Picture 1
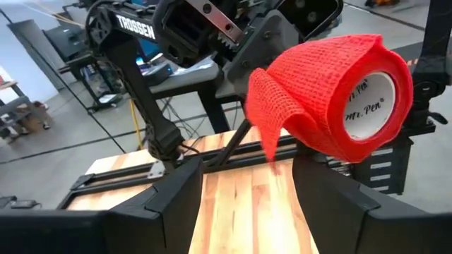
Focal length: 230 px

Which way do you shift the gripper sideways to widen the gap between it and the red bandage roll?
left
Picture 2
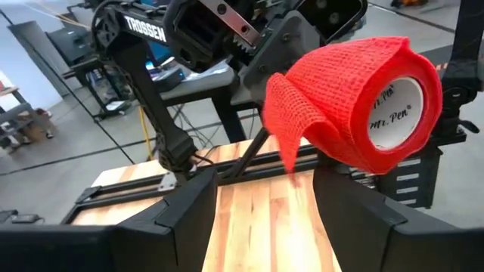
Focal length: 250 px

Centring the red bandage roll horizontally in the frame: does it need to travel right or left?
left
